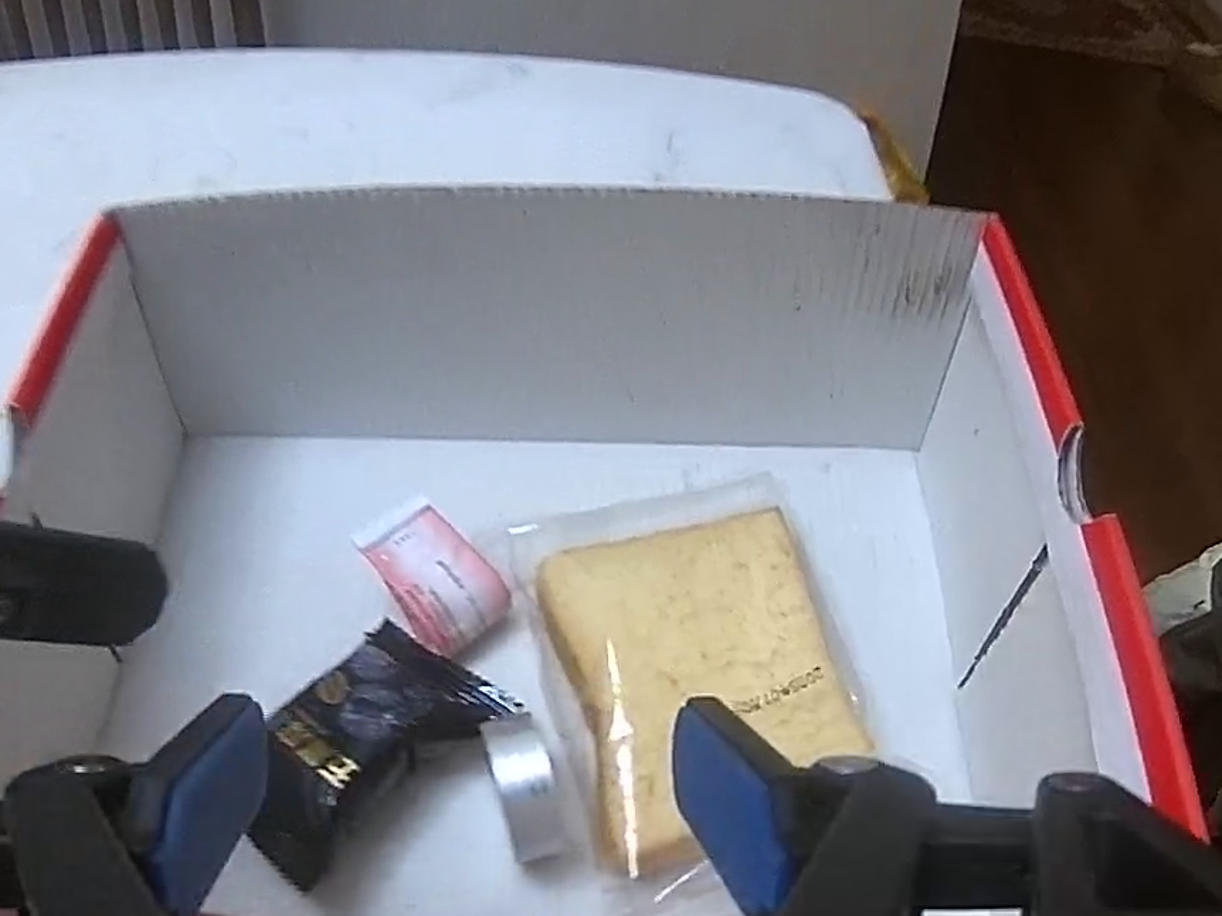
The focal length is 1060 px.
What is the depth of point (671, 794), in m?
0.26
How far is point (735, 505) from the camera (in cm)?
32.2
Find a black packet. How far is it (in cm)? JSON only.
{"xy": [342, 746], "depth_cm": 27.0}
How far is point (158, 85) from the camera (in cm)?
56.8
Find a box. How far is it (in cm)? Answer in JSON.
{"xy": [248, 376], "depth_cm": 35.7}
